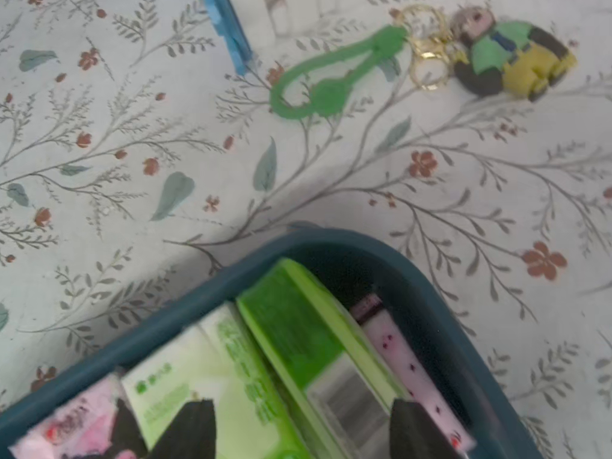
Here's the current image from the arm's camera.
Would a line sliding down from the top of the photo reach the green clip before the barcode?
yes
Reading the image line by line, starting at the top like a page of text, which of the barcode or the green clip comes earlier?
the green clip
